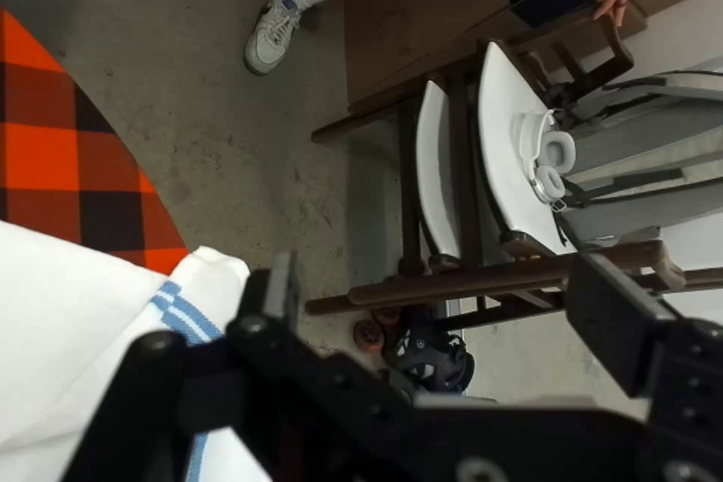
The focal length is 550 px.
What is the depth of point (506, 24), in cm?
138.4
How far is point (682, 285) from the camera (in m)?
1.040
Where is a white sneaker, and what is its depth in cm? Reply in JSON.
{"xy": [271, 36], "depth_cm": 146.5}
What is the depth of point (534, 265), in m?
1.086
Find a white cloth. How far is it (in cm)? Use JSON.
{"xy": [2, 313], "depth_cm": 29.4}
